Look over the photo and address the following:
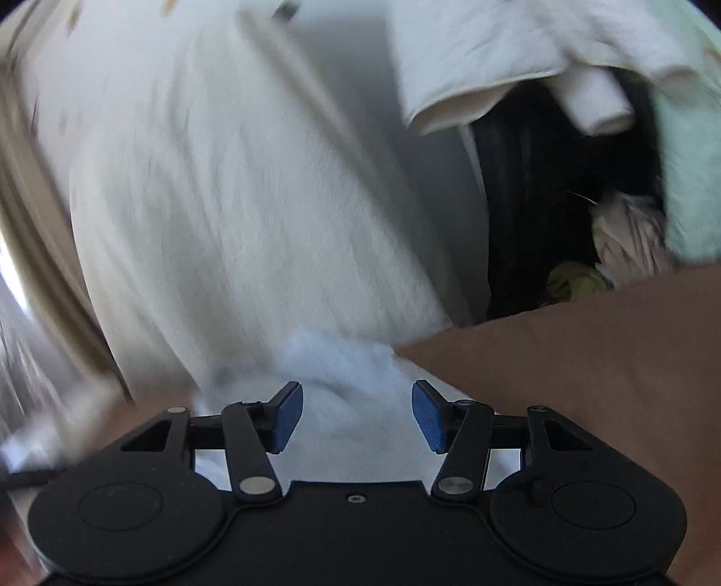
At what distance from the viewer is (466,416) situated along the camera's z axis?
90mm

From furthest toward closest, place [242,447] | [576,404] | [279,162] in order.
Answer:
[279,162] → [576,404] → [242,447]

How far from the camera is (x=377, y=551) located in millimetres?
44

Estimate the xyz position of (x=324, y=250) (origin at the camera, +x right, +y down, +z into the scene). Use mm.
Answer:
(-45, -106, 490)

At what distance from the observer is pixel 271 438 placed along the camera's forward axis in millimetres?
97

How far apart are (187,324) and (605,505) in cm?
62.1

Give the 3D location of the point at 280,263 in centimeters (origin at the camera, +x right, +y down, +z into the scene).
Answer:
(-11.7, -9.3, 51.2)

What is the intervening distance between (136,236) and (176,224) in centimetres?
9.1

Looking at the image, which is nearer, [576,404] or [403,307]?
[576,404]

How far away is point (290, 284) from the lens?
515 millimetres

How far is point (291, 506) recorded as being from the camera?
0.178 feet

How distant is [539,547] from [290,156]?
51.5cm

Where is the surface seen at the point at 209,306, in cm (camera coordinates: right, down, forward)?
(-25.6, -2.9, 55.4)

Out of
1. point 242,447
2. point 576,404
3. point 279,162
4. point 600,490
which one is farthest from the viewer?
point 279,162

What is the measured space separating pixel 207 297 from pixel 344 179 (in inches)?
12.10

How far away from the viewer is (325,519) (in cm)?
5.1

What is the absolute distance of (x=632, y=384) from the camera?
21.0cm

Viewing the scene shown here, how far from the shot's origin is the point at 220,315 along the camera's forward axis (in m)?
0.557

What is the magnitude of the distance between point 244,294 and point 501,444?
512 mm

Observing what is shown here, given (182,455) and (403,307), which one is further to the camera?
(403,307)

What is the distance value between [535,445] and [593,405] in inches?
8.42

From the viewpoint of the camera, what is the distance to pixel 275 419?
0.329 feet

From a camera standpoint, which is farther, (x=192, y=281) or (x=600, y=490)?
(x=192, y=281)
